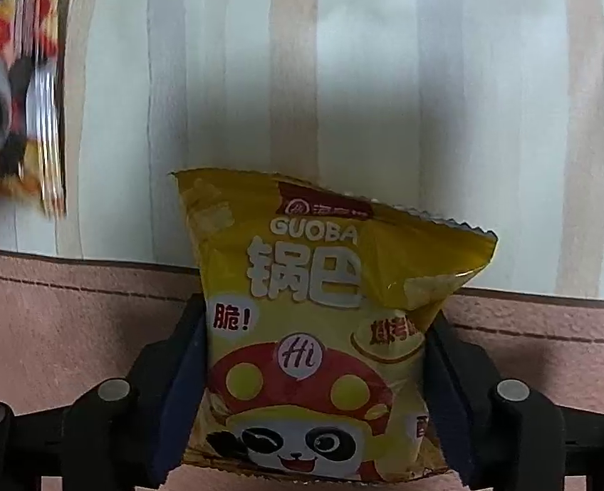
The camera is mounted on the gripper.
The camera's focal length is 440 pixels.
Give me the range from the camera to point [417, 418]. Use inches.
Around 3.8in
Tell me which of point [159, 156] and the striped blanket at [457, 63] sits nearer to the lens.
The striped blanket at [457, 63]
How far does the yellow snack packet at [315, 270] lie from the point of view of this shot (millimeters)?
Around 98mm
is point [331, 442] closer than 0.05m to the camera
No
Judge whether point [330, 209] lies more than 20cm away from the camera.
No
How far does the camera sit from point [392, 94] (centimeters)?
Around 11.9cm
